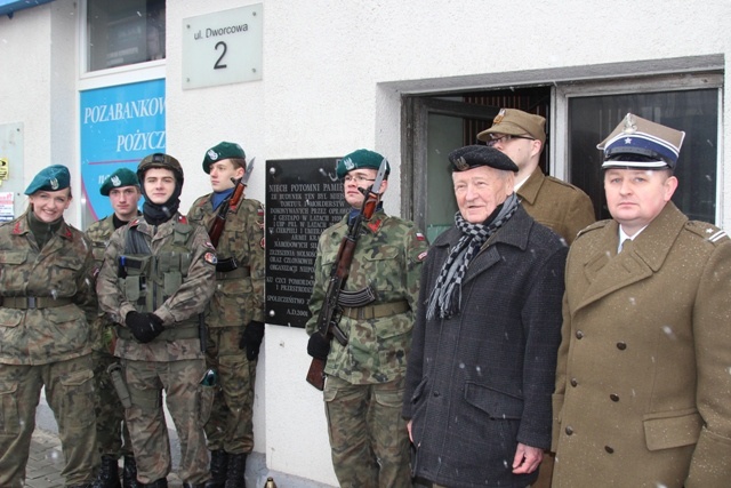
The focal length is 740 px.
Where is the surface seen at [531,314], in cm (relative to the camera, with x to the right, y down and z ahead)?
(60, 26, 268)

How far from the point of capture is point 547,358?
8.71ft

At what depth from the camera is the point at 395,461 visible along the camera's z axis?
12.2 ft

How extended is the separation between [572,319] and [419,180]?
2.31 m

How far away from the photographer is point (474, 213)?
2848 mm

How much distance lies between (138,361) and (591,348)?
283 cm

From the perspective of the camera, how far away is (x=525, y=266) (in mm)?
2717

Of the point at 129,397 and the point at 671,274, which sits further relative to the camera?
the point at 129,397

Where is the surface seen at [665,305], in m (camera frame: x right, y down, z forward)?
(0.92, 0.19, 2.28)

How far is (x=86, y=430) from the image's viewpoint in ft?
14.8

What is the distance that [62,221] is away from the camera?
468 centimetres

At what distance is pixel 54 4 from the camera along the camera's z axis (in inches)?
265

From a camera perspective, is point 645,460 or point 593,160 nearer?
point 645,460

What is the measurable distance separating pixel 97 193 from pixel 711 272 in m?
5.74

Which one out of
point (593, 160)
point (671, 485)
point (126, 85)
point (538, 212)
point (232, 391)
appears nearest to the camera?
point (671, 485)

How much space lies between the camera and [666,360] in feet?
7.52

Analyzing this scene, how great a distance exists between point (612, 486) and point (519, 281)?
2.49 ft

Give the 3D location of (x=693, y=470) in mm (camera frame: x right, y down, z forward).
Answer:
(968, 667, 2186)

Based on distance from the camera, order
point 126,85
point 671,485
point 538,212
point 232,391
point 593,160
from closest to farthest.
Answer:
1. point 671,485
2. point 538,212
3. point 593,160
4. point 232,391
5. point 126,85

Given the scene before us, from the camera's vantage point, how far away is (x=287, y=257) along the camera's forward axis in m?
4.80

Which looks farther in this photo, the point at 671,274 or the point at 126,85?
the point at 126,85

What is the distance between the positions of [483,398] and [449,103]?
2.76 metres

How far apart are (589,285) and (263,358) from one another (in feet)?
10.1
